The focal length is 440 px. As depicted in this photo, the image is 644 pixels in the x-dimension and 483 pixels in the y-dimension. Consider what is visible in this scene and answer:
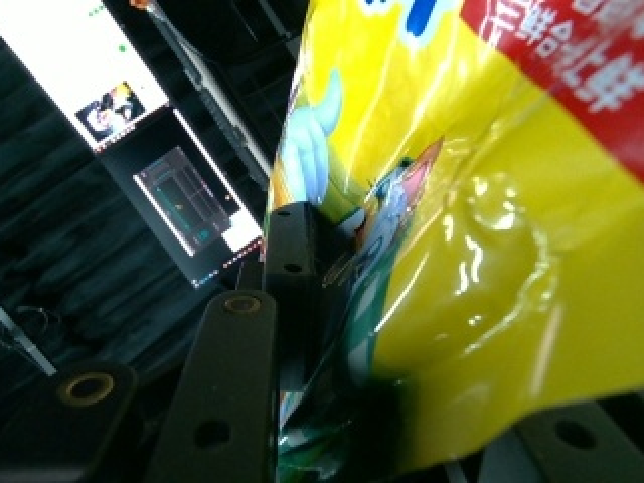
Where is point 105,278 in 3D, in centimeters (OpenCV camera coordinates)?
(-116.9, 20.2, 231.0)

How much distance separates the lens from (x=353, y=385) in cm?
7.6

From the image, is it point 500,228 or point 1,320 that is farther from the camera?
point 1,320

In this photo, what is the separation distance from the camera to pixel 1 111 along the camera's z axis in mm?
2078

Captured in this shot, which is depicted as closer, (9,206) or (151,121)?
(151,121)

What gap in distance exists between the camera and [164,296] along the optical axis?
2396 millimetres

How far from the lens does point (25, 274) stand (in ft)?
7.193

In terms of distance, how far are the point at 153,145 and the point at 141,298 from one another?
99.6 cm

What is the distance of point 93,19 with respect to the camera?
1.622 metres

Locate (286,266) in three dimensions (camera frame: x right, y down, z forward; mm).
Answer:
(-8, 6, 96)

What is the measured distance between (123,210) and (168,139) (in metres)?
0.734

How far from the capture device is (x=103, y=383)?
2.49 inches

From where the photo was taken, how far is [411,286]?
0.205ft

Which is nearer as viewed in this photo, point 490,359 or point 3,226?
point 490,359

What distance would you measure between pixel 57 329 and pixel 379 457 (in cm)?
263.5

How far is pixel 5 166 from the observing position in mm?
2113

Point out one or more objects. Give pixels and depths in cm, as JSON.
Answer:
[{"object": "bag", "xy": [504, 220], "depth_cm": 5.5}]

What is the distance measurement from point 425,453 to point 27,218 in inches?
102.56
